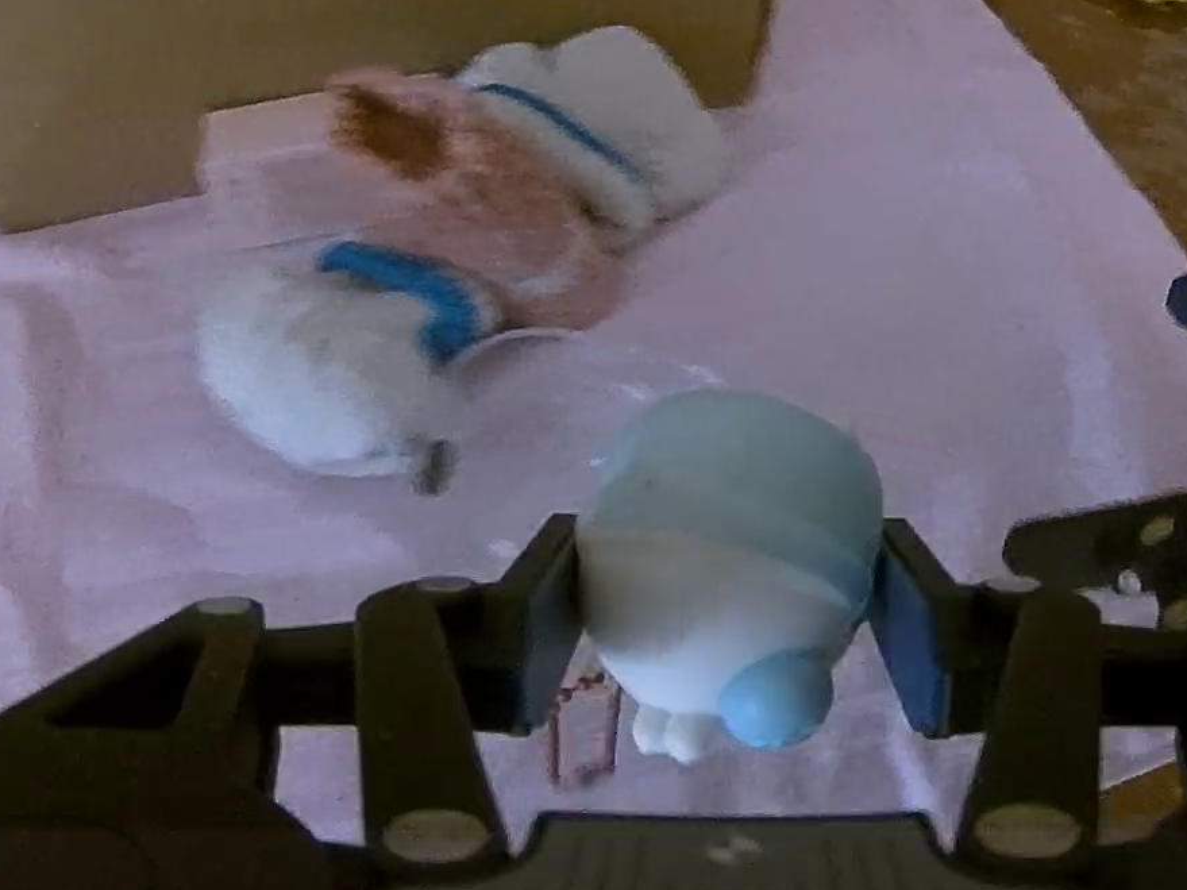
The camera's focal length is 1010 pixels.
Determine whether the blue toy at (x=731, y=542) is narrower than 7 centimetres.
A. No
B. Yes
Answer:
B. Yes
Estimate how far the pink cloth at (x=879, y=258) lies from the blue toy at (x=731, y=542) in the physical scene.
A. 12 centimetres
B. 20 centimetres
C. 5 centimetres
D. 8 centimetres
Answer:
B. 20 centimetres
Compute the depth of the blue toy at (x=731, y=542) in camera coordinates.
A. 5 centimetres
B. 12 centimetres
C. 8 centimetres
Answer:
B. 12 centimetres
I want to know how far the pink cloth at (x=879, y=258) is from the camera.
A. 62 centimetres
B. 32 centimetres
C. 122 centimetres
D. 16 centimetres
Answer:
B. 32 centimetres
